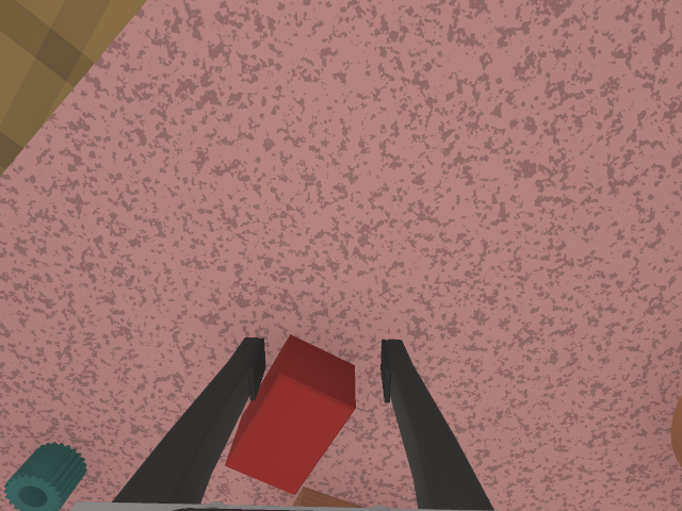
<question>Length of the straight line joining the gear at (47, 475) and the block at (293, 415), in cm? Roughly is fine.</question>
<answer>13 cm</answer>
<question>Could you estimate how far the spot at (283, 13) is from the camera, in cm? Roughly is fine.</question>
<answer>14 cm</answer>
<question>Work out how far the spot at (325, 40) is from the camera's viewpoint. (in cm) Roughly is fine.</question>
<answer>14 cm</answer>
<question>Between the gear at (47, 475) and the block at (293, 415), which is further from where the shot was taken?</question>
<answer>The gear</answer>
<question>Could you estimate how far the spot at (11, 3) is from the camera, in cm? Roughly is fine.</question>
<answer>14 cm</answer>
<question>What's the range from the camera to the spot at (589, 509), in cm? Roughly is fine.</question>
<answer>21 cm</answer>
